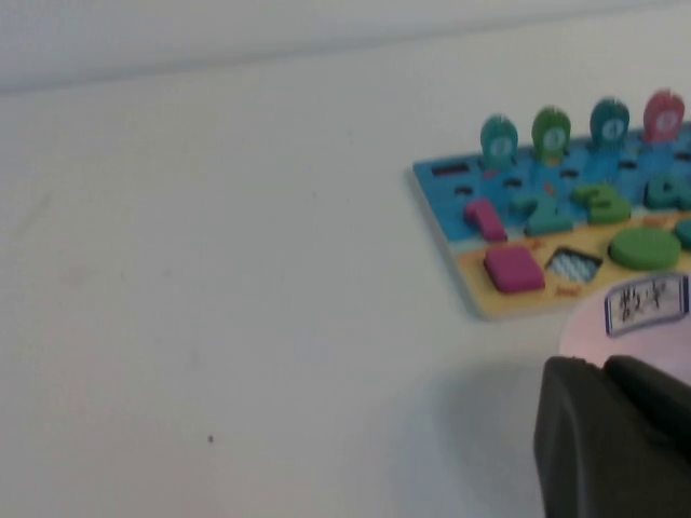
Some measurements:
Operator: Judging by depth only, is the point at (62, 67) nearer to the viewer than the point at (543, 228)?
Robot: No.
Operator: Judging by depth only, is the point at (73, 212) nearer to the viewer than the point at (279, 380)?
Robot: No.
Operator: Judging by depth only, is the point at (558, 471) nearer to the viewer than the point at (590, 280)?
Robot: Yes.
